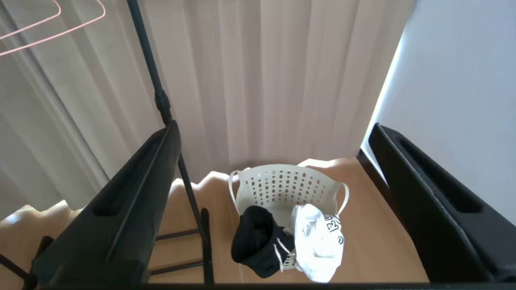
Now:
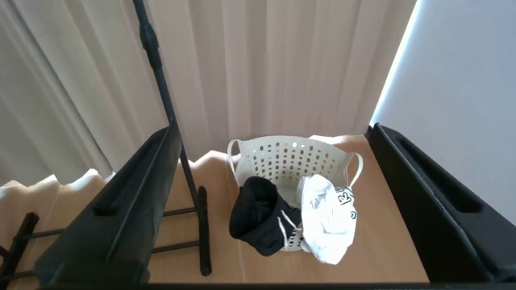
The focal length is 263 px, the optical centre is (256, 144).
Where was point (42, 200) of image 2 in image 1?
[55, 224]
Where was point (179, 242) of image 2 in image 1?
[184, 262]
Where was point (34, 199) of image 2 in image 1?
[47, 223]
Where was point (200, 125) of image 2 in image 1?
[201, 151]
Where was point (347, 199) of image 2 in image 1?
[334, 226]
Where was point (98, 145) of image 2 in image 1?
[108, 172]
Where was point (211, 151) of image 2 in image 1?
[212, 171]
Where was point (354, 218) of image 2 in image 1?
[341, 243]
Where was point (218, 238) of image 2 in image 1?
[220, 259]
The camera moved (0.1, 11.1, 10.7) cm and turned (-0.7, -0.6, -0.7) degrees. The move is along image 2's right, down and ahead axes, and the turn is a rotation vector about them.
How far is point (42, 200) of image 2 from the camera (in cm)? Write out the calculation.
In image 1: (55, 224)
Lens distortion: small
Without the rotation = (55, 224) rotated by (0.7, 0.6, 0.7) degrees = (59, 217)
Disparity in x = 59 - 42 = 17 px
Pixels from centre = 59 - 256 = -197 px
Depth = (focal length * move right - pixels from centre * move ahead) / disparity = (263 * 0.1 - (-197) * 10.7) / 17 = (26.3 - (-2107.9)) / 17 = 2134.2 / 17 = 125.5 cm
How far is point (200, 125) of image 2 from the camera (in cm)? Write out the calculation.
In image 1: (201, 151)
Lens distortion: small
Without the rotation = (201, 151) rotated by (0.7, 0.6, 0.7) degrees = (204, 147)
Disparity in y = 147 - 125 = 22 px
Pixels from centre = 147 - 144 = 3 px
Depth = (focal length * move down - pixels from centre * move ahead) / disparity = (263 * 11.1 - 3 * 10.7) / 22 = (2919.3 - 32.1) / 22 = 2887.2 / 22 = 131.2 cm
